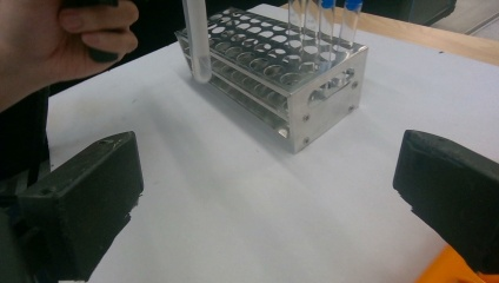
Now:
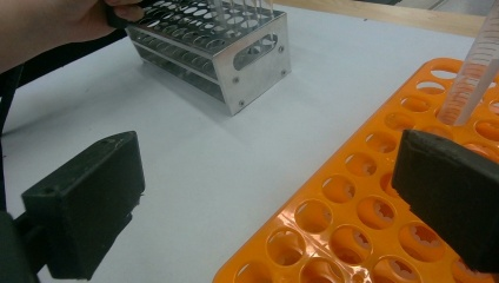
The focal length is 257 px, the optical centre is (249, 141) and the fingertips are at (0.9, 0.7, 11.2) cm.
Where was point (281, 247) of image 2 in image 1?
out of view
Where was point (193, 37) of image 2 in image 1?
[262, 64]
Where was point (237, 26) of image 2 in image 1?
[312, 58]
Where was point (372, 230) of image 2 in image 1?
out of view
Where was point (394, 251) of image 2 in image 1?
out of view
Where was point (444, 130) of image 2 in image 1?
out of view
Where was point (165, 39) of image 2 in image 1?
[229, 63]
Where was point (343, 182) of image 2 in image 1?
out of view
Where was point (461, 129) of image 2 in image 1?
out of view
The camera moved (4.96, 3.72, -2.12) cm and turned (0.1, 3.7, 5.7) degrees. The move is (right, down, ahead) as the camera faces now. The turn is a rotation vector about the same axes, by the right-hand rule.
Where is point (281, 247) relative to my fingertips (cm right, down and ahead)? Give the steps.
In image 1: out of view, so can't triangulate
Estimated depth ~ 13.3 cm
Right of the camera = (x - centre x) * depth / focal length = (281 - 249) * 13.3 / 257 = 1.7 cm
Down from the camera = (y - centre y) * depth / focal length = (247 - 141) * 13.3 / 257 = 5.5 cm
From the fingertips = (right, down, depth) - fingertips = (1.7, 5.5, 13.3) - (0.9, 0.7, 11.2) = (0.8, 4.8, 2.1) cm
Between the fingers? no
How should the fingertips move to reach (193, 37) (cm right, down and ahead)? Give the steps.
In image 1: (262, 64)
Lens distortion: small
Without the rotation = (262, 64) rotated by (-0.1, -3.7, -5.7) degrees = (238, 64)
Shift in x = 238 - 193 = 45 px
Pixels from centre = 238 - 249 = -11 px
Depth = (focal length * move right - pixels from centre * move ahead) / shift = (257 * 4.96 - (-11) * (-2.12)) / 45 = (1274.72 - 23.32) / 45 = 1251.4 / 45 = 27.8 cm
Right of the camera = (x - centre x) * depth / focal length = (193 - 249) * 27.8 / 257 = -6.1 cm
Down from the camera = (y - centre y) * depth / focal length = (37 - 141) * 27.8 / 257 = -11.2 cm
From the fingertips = (right, down, depth) - fingertips = (-6.1, -11.2, 27.8) - (0.9, 0.7, 11.2) = (-7.0, -11.9, 16.6) cm
Between the fingers? no
